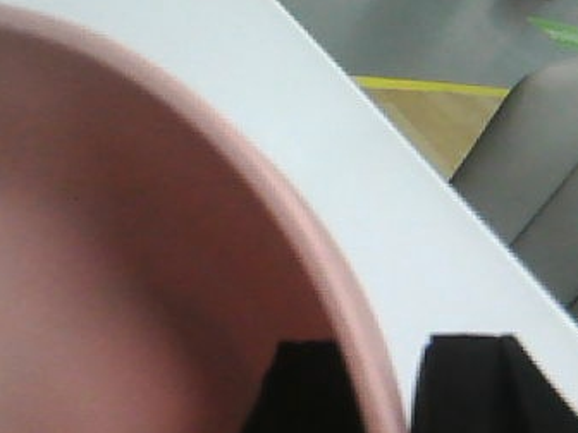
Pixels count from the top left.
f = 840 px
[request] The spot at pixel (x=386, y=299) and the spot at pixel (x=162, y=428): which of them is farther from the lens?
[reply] The spot at pixel (x=386, y=299).
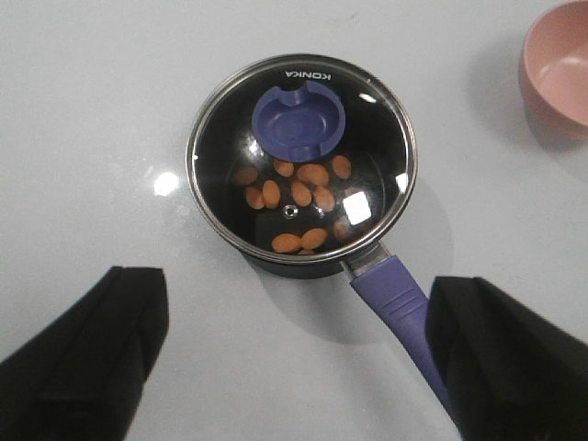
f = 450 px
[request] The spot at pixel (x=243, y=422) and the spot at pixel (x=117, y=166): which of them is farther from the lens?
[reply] The spot at pixel (x=117, y=166).
